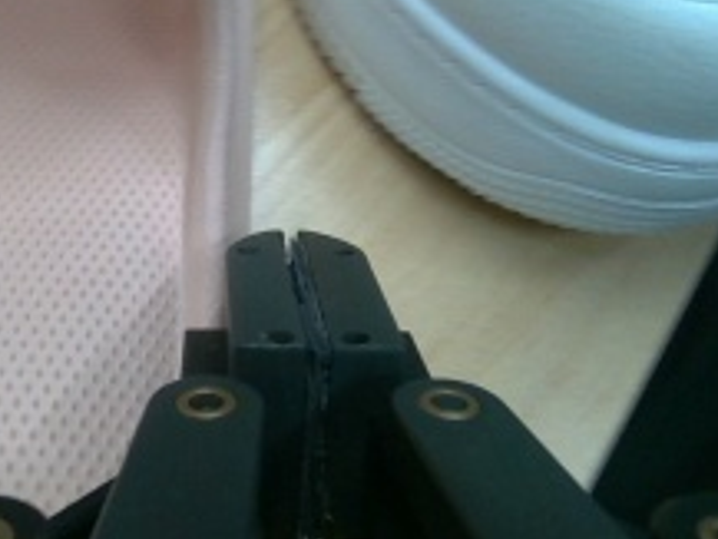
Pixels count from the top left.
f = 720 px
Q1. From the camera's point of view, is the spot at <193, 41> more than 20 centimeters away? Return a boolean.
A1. false

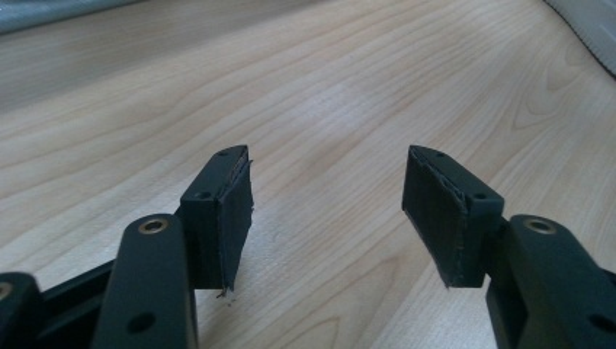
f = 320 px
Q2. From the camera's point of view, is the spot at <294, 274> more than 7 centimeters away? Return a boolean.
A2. true

